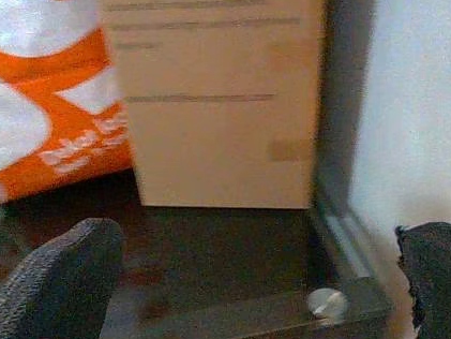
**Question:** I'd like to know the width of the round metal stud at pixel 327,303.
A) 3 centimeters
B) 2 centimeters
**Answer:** A)

